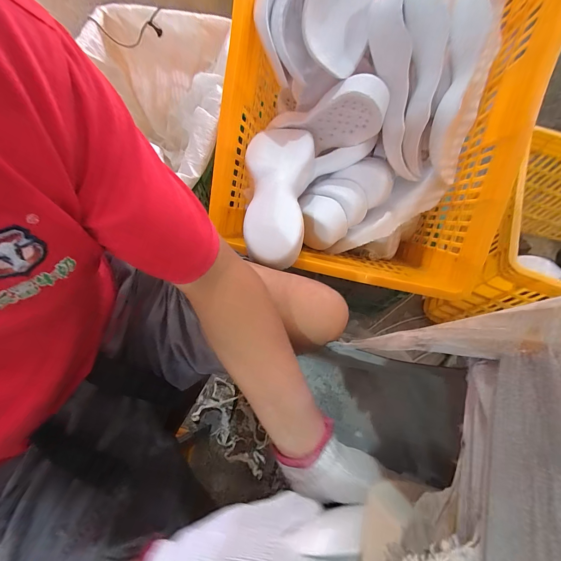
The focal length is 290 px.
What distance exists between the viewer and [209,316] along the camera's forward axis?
330 millimetres

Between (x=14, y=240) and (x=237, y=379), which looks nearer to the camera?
(x=14, y=240)

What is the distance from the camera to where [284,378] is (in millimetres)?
312

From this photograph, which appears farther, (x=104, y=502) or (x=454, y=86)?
(x=454, y=86)

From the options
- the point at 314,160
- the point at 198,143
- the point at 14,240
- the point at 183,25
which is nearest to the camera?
the point at 14,240

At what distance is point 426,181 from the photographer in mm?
603

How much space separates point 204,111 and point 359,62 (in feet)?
1.405

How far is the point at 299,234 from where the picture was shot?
0.478 meters

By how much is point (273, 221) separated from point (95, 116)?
0.301 meters

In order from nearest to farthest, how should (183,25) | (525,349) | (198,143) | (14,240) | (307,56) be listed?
(525,349)
(14,240)
(307,56)
(198,143)
(183,25)

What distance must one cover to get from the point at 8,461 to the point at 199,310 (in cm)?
29.0

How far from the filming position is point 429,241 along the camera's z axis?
0.681m

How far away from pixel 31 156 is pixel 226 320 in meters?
0.213

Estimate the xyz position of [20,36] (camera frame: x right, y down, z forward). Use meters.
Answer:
(-0.141, -0.133, 0.158)

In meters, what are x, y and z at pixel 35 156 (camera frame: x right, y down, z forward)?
(-0.143, -0.072, 0.170)

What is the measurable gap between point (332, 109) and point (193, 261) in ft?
1.360

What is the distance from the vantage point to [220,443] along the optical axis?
916 millimetres

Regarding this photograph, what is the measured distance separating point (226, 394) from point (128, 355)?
0.639 metres

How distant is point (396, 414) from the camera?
0.562 metres

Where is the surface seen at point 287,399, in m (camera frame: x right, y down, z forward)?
(0.008, 0.127, 0.310)

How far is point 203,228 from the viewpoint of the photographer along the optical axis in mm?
291

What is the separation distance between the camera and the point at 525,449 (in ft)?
0.339

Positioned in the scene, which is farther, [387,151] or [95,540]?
[387,151]
